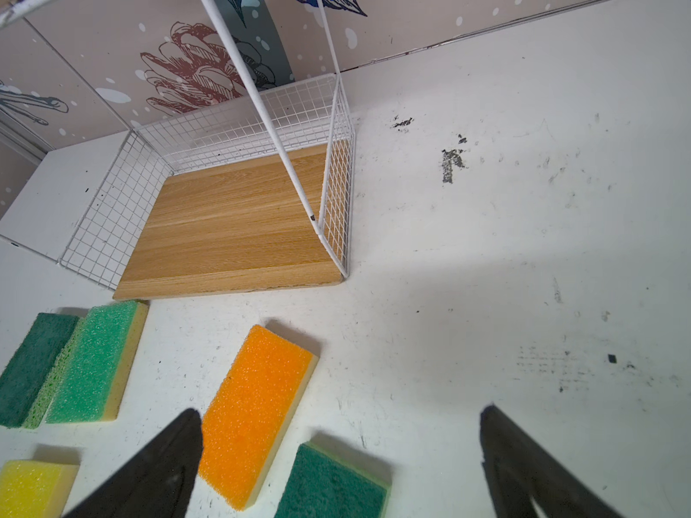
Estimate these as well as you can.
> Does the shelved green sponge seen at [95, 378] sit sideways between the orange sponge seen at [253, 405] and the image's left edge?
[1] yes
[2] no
[1]
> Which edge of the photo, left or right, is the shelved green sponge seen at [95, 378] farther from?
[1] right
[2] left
[1]
